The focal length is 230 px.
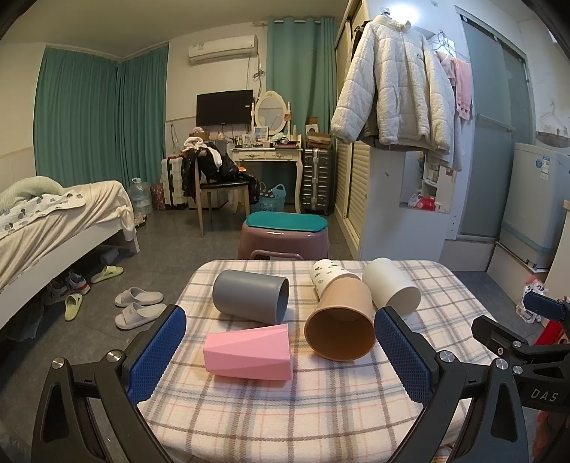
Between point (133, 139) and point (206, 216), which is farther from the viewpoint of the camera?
point (133, 139)

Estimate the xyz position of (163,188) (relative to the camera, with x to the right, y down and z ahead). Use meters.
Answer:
(-1.541, -0.559, 2.615)

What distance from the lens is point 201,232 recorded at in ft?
6.204

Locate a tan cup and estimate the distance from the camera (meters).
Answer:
(343, 325), 0.317 meters

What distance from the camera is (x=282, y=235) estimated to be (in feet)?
2.609

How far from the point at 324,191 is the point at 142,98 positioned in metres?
3.014

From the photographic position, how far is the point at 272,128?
252.2 centimetres

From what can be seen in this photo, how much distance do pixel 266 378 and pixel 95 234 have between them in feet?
4.891

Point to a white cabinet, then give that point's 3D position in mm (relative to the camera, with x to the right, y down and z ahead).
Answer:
[400, 211], at (687, -125, 1244)

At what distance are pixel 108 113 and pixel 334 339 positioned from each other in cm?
397.8

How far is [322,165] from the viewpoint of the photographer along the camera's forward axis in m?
2.293

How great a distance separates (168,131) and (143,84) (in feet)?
3.329

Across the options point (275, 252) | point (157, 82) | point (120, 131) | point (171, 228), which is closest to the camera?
point (275, 252)

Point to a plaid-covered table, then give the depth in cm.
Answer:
(288,416), 18.6 cm

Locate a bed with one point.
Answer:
(44, 229)

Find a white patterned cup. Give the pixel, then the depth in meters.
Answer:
(327,273), 0.354 meters

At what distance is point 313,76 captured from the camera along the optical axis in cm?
231.0

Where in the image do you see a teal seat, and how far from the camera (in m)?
[287,221], 0.884 m

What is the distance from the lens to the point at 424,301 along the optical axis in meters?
0.363

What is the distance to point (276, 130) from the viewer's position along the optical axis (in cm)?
252.0

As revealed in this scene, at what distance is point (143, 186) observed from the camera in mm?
2435

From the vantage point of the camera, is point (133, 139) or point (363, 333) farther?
point (133, 139)

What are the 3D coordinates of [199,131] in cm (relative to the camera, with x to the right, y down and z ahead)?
(-97.5, -116.3, 236.6)
